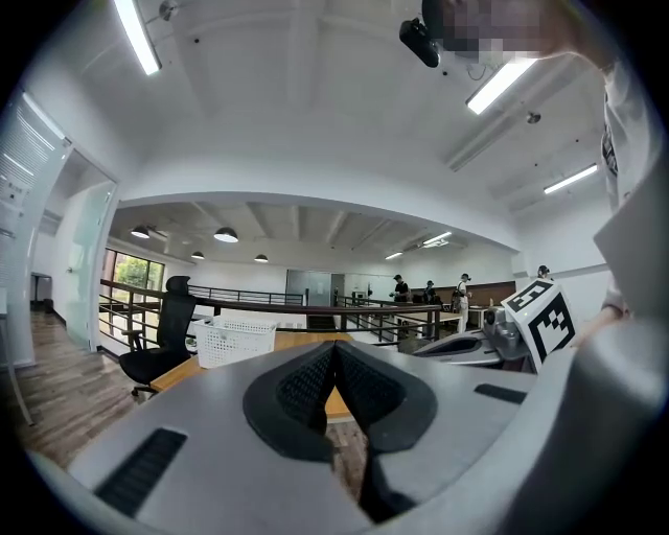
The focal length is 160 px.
> Does the gap between the lens and pixel (x=295, y=168) exceed 8.7 feet?
no
> Can you tell me whether pixel (x=464, y=168) or pixel (x=373, y=293) is closer to the camera?
pixel (x=464, y=168)
> which of pixel (x=275, y=144) and pixel (x=471, y=205) does the camera see from farther away
pixel (x=471, y=205)
> What's the depth to pixel (x=286, y=188)? Roughly is fine.
5 feet
> How far does pixel (x=373, y=293) sit from pixel (x=295, y=168)? Roughly is fine.
19 feet
